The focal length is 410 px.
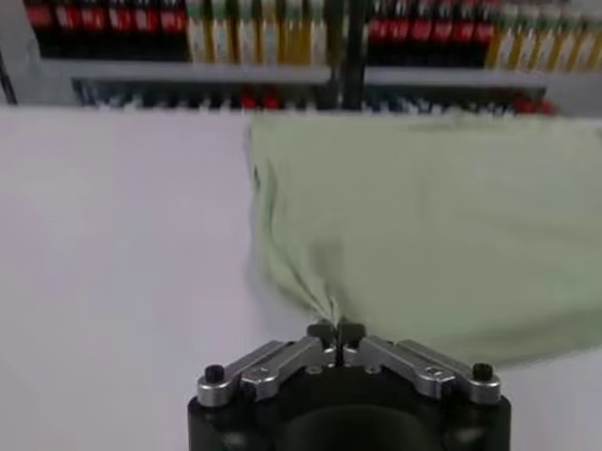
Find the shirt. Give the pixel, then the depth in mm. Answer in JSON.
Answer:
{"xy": [481, 219], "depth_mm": 376}

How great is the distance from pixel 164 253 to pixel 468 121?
50.0 centimetres

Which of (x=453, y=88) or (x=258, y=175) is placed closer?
(x=258, y=175)

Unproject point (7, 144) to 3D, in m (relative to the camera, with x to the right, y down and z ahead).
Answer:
(-0.349, -0.097, 0.487)

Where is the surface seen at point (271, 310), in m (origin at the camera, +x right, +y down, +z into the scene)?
(-0.020, 0.058, 0.273)

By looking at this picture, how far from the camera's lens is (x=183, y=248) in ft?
1.078

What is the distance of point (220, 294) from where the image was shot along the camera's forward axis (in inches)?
11.19

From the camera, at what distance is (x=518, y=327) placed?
26.0 cm

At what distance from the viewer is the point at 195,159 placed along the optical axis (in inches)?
18.61

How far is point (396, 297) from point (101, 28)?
4.123 feet

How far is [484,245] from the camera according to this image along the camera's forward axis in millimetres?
340

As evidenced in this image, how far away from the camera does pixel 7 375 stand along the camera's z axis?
8.81 inches

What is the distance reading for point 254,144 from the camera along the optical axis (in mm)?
498

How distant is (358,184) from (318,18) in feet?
3.267

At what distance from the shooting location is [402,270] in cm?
30.8

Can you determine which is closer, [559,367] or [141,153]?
[559,367]

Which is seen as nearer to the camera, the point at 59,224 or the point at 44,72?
the point at 59,224

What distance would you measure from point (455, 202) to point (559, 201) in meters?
0.117
